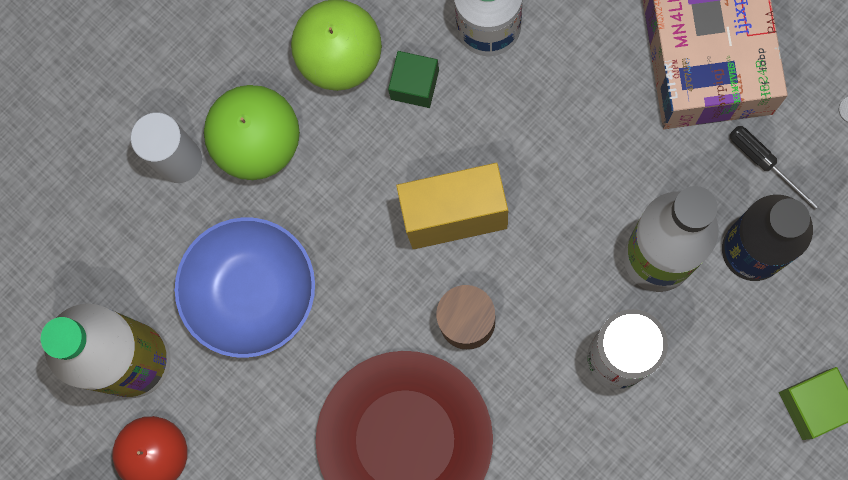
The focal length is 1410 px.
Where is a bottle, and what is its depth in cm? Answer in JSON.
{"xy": [105, 351], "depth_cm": 105.6}
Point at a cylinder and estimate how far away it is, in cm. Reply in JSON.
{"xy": [466, 317], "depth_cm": 115.4}
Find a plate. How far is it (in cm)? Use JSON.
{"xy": [404, 422], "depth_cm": 119.6}
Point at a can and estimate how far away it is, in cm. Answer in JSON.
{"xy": [627, 349], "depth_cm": 106.7}
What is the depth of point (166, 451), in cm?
115.5
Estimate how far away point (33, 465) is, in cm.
121.1
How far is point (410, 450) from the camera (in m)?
1.192
